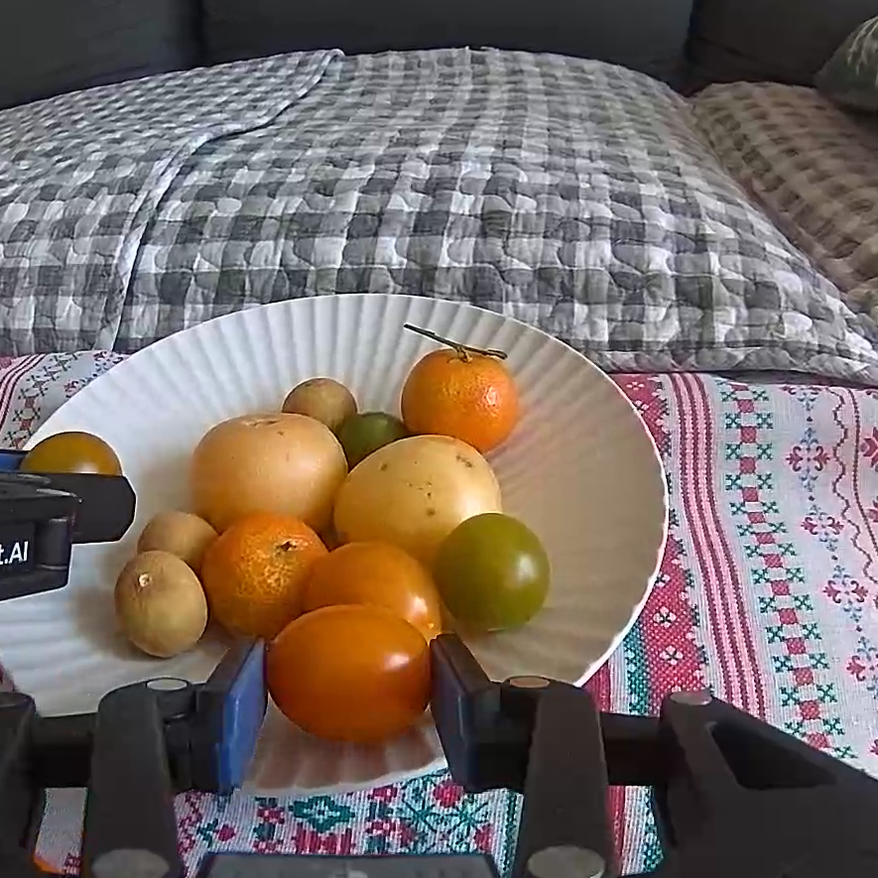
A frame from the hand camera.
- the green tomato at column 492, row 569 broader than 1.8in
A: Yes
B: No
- B
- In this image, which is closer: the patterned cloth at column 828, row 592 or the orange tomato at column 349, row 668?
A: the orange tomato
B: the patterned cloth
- A
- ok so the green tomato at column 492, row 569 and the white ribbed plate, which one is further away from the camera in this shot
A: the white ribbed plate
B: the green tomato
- A
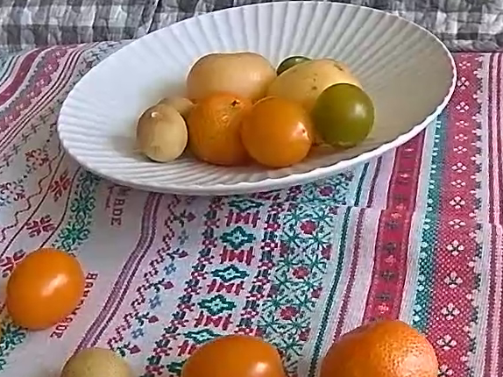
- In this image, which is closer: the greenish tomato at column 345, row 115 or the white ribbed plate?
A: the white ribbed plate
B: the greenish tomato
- B
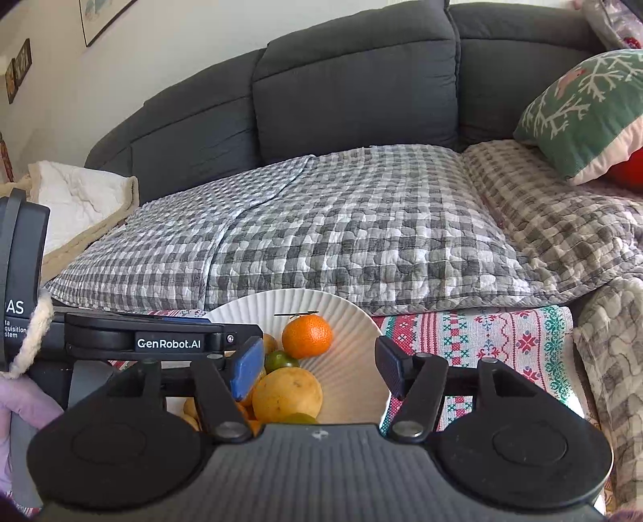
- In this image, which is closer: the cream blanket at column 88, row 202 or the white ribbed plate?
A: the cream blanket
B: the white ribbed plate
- B
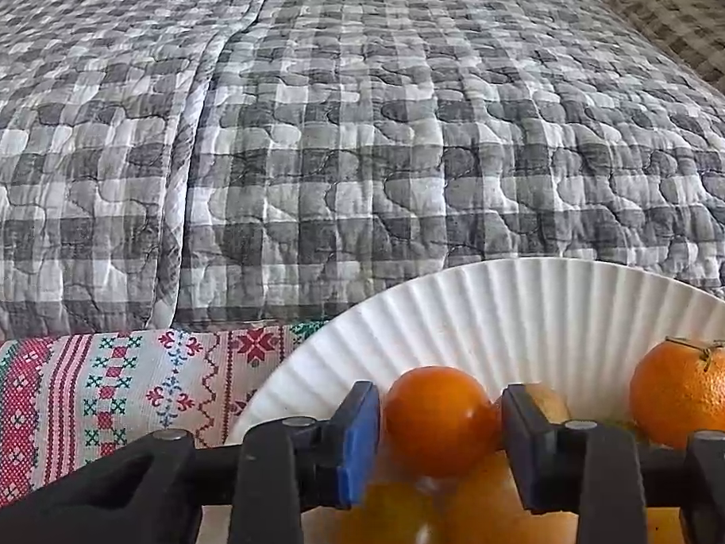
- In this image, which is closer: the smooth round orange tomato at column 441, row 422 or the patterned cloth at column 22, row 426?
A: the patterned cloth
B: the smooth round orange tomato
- B
